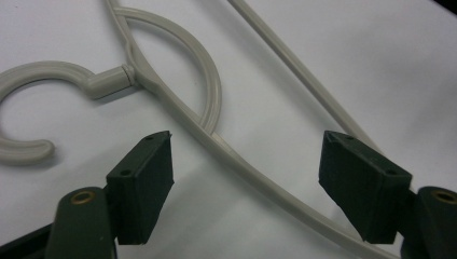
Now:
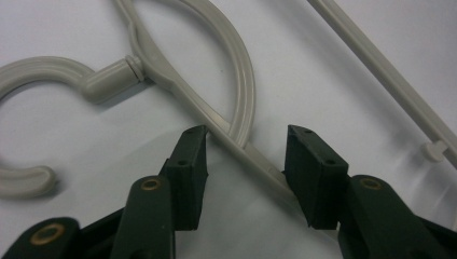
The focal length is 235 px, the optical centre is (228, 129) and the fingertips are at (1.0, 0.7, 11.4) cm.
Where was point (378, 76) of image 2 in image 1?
[317, 96]
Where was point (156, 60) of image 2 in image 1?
[146, 69]
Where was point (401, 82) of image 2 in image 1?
[334, 103]
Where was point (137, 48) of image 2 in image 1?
[131, 59]
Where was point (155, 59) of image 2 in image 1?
[145, 69]
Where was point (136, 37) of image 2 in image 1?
[131, 52]
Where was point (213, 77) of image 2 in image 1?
[190, 87]
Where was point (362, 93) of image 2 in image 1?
[306, 109]
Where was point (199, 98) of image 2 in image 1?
[178, 100]
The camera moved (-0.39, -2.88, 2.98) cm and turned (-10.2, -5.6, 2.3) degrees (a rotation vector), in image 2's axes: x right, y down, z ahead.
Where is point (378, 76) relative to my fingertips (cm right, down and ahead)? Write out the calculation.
Match in image 1: (317, 96)
Lens distortion: small
Without the rotation = (317, 96) rotated by (10.2, 5.6, -2.3) degrees = (347, 45)
Disparity in x = 347 - 378 = -31 px
Pixels from centre = 347 - 228 = 119 px
Depth = (focal length × move right - pixels from centre × move ahead) / disparity = (235 × (-0.39) - 119 × 2.98) / (-31) = (-91.65 - 354.62) / (-31) = -446.27 / (-31) = 14.4 cm
Right of the camera = (x - centre x) × depth / focal length = (378 - 228) × 14.4 / 235 = 9.2 cm
Down from the camera = (y - centre y) × depth / focal length = (76 - 129) × 14.4 / 235 = -3.2 cm
From the fingertips = (right, down, depth) - fingertips = (9.2, -3.2, 14.4) - (1.0, 0.7, 11.4) = (8.2, -3.9, 3.0) cm
Would the fingertips close on that exact spot? no
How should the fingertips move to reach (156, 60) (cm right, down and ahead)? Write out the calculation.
Match in image 1: (146, 69)
Lens distortion: small
Without the rotation = (146, 69) rotated by (10.2, 5.6, -2.3) degrees = (164, 28)
Disparity in y = 28 - 60 = -32 px
Pixels from centre = 28 - 129 = -101 px
Depth = (focal length × move down - pixels from centre × move ahead) / disparity = (235 × (-2.88) - (-101) × 2.98) / (-32) = (-676.8 - (-300.98)) / (-32) = -375.82 / (-32) = 11.7 cm
Right of the camera = (x - centre x) × depth / focal length = (156 - 228) × 11.7 / 235 = -3.6 cm
Down from the camera = (y - centre y) × depth / focal length = (60 - 129) × 11.7 / 235 = -3.4 cm
From the fingertips = (right, down, depth) - fingertips = (-3.6, -3.4, 11.7) - (1.0, 0.7, 11.4) = (-4.6, -4.1, 0.3) cm
Would the fingertips close on that exact spot? no
